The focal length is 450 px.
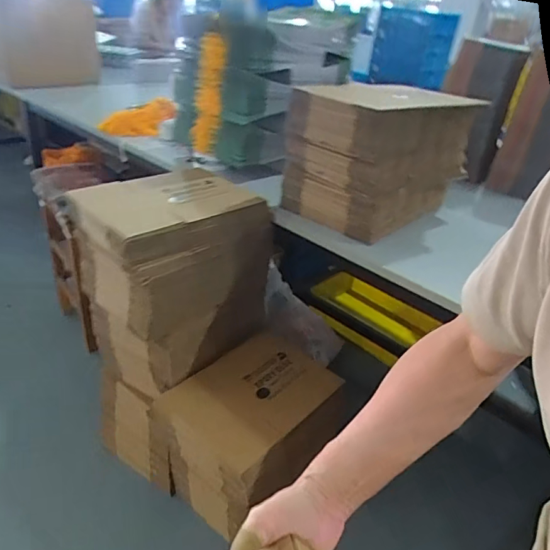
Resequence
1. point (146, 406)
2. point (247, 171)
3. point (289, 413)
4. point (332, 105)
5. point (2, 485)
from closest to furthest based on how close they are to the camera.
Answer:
1. point (332, 105)
2. point (289, 413)
3. point (146, 406)
4. point (247, 171)
5. point (2, 485)

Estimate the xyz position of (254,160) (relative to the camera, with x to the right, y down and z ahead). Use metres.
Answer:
(-0.063, -0.354, 1.400)

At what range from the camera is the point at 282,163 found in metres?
1.450

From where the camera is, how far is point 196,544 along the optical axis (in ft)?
6.023

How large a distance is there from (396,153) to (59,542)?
1.759 m

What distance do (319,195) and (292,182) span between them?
0.077 meters

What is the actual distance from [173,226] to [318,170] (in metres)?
0.393

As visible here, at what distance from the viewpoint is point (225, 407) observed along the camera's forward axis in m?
1.090

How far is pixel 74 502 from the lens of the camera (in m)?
1.730

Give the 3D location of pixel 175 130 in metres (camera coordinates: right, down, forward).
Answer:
(-0.346, -0.500, 1.575)

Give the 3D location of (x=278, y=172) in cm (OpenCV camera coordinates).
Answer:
(1.1, -32.4, 143.9)

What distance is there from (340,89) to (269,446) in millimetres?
1093

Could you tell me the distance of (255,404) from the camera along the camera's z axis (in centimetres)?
113.3

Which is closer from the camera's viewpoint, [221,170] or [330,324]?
[221,170]

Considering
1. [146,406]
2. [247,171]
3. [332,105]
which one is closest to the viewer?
[332,105]

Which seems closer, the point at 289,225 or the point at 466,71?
the point at 289,225

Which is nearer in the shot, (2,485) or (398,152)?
(398,152)

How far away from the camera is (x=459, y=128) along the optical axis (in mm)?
1170

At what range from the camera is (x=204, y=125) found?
1.387 m

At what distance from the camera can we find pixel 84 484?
1.757 meters

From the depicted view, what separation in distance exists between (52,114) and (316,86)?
1416mm

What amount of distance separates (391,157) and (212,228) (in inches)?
17.67

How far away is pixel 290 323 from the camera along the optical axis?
1.670 meters
